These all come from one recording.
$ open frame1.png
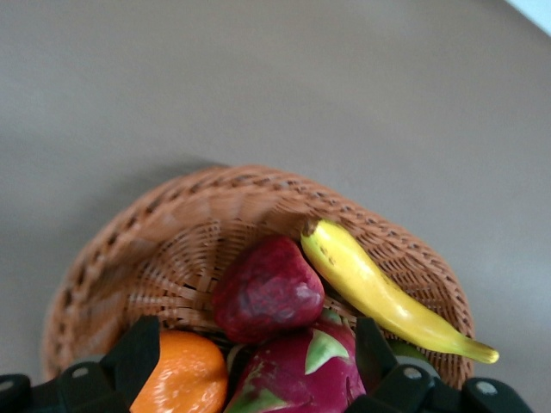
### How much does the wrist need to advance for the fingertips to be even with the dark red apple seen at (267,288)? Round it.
6 cm

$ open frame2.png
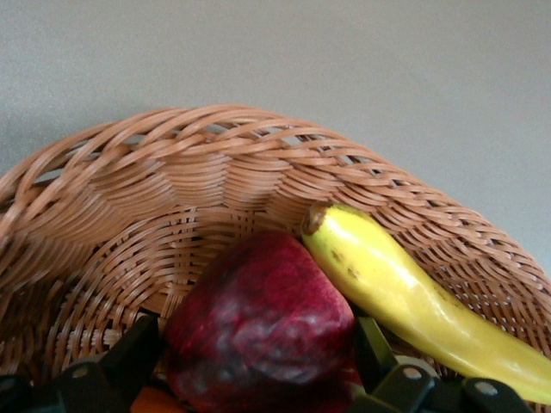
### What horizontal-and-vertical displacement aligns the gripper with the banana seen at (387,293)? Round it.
Right 6 cm, up 3 cm

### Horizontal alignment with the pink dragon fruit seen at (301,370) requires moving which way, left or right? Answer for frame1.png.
Right

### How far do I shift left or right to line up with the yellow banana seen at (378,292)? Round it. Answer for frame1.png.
Right 9 cm

